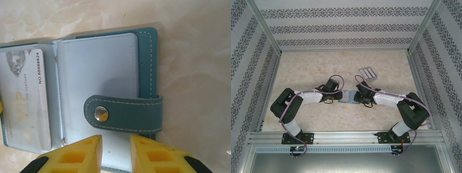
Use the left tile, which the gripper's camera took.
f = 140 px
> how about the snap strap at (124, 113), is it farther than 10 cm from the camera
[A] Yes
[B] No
[B] No
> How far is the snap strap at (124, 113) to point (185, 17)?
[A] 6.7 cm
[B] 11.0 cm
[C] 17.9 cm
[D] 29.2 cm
[A] 6.7 cm
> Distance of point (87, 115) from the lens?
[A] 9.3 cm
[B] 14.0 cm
[A] 9.3 cm
